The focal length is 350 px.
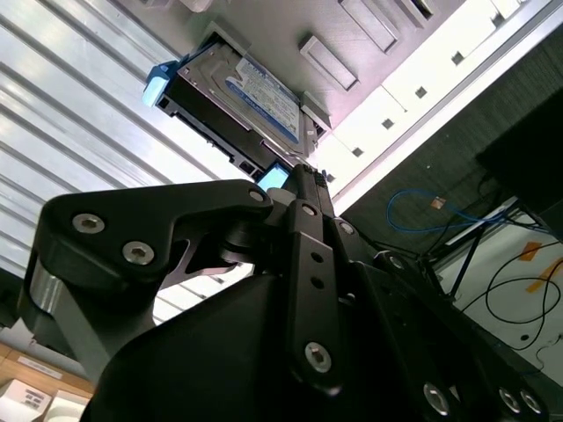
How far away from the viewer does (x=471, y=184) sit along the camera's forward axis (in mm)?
1283

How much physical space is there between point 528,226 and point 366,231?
21.74 inches

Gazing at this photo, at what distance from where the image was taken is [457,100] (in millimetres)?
323

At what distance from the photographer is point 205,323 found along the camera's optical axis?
6.9 centimetres

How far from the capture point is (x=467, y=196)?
1.310 m

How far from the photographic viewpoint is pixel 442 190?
1.303m

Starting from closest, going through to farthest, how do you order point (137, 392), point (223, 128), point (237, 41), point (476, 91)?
point (137, 392), point (223, 128), point (237, 41), point (476, 91)

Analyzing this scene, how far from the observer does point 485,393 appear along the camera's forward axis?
79 millimetres

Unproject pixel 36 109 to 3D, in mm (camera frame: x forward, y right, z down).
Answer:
(339, -241, -98)

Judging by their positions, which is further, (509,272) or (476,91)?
(509,272)

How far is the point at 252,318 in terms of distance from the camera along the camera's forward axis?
7.5 cm

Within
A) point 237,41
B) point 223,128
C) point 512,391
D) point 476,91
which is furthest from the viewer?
point 476,91

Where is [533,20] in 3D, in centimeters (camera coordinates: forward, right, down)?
(28.6, 21.0, -15.7)

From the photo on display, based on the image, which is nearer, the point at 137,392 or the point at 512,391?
the point at 137,392

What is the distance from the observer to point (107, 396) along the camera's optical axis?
0.170ft

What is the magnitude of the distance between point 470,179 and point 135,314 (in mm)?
1408

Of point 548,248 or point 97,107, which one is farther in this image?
point 548,248

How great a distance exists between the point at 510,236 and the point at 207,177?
126.0 cm

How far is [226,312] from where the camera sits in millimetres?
74

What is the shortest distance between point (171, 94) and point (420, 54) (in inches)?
9.15

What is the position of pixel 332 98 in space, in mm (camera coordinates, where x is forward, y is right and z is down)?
(317, 47, -102)

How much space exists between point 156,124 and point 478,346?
0.331 m

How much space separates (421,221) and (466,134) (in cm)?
37.0
